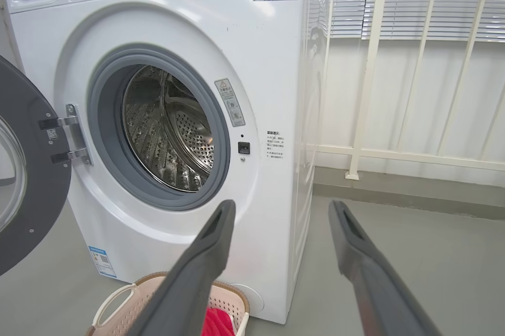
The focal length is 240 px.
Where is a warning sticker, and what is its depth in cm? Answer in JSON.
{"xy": [228, 96], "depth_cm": 40.5}
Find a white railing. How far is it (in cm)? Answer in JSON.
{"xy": [357, 151], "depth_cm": 129.0}
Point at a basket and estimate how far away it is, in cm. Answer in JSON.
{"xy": [228, 300], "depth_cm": 55.3}
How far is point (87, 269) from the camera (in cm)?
79.6
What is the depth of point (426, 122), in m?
1.253
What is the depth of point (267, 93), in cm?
36.9
